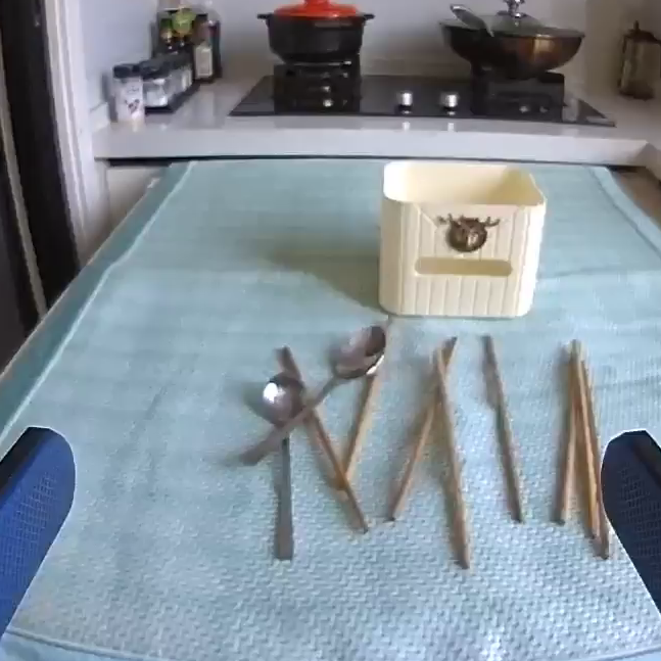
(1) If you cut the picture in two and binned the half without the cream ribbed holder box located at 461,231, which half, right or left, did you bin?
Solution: left
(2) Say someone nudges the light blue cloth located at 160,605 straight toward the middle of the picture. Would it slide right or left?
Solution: right
